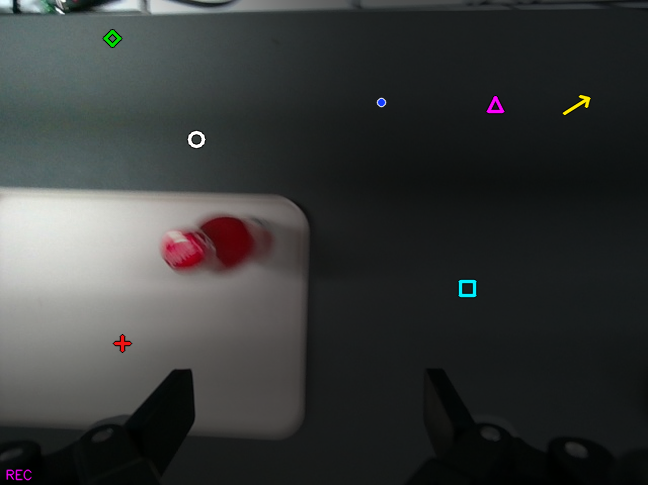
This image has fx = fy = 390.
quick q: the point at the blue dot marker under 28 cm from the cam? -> No.
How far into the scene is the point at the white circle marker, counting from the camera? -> Looks like 44.0 cm.
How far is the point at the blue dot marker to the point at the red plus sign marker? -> Straight line: 40.5 cm.
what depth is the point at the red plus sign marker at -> Around 44.8 cm.
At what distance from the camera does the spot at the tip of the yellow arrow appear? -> Estimated at 43.3 cm.
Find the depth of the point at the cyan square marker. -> It's roughly 44.0 cm from the lens.
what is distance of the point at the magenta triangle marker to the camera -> It's roughly 43.5 cm from the lens.
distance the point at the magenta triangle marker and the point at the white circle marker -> 33.8 cm or so.
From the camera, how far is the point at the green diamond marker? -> Close to 43.9 cm.
